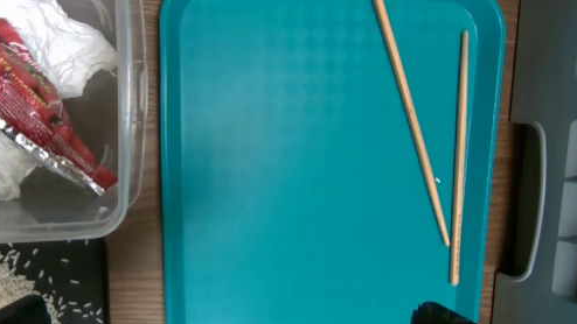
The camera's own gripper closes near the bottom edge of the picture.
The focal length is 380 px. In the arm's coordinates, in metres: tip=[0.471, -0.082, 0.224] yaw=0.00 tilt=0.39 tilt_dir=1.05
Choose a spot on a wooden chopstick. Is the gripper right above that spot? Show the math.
Wooden chopstick: at (380, 7)
Spot straight below the gripper: (176, 191)
Offset right in the picture ≈ 0.172 m
Offset up in the picture ≈ 0.157 m
Picture right, in the arm's axes = (cos(yaw), sin(yaw)) = (cos(0.00), sin(0.00)) = (1.000, 0.000)
Picture up, in the arm's axes = (-sin(yaw), cos(yaw)) = (0.000, 1.000)
Move = offset right · picture right + offset up · picture up = 0.172 · (1.000, 0.000) + 0.157 · (0.000, 1.000) = (0.172, 0.157) m
New position = tip + move = (0.471, -0.082) + (0.172, 0.157) = (0.643, 0.075) m
Length of the move = √(0.172² + 0.157²) = 0.233 m
Lined up (within 0.02 m)? 0.233 ≥ 0.02, so no
